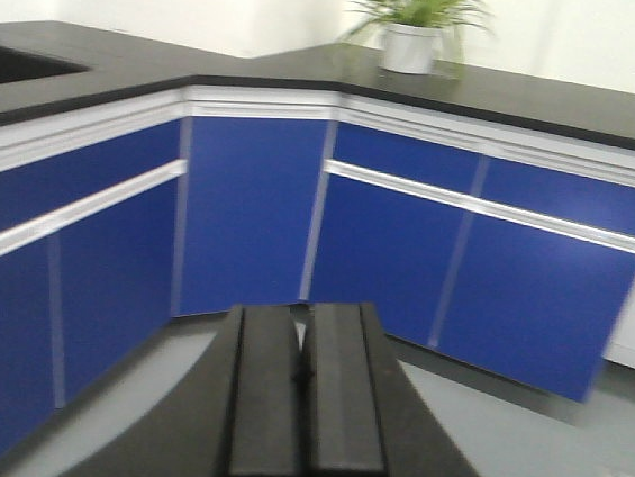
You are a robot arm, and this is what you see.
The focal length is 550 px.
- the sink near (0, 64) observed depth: 1.3 meters
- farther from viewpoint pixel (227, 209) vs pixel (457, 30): Pixel (457, 30)
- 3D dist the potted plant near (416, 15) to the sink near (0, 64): 1.1 meters
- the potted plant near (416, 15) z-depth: 1.5 meters
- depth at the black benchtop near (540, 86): 1.7 meters
